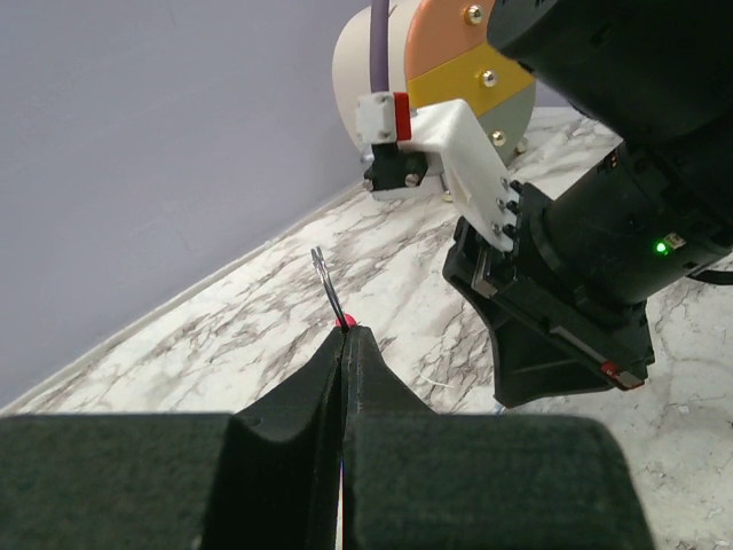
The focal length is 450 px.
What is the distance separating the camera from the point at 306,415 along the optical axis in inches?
3.00

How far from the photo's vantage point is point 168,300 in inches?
26.09

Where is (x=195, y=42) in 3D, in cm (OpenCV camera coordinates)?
(-23.0, -31.2, 58.4)

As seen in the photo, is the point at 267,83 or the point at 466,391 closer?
the point at 466,391

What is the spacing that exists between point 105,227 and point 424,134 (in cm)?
55.1

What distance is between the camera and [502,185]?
0.695 feet

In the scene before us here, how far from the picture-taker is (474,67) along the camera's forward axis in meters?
0.55

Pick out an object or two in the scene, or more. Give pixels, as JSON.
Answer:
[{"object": "thin wire ring", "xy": [325, 283]}]

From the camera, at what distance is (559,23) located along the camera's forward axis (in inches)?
4.42

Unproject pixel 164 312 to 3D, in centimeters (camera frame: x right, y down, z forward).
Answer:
(-29.3, 4.4, 63.5)

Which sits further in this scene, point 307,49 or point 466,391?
point 307,49

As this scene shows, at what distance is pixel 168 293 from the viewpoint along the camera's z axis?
663mm

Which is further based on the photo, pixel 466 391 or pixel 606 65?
pixel 466 391

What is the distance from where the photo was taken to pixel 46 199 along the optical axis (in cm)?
54.1

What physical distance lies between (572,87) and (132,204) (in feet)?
1.98

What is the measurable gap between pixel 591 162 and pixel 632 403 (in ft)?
1.27

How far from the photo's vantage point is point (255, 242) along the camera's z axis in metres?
0.72

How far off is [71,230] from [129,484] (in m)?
0.65
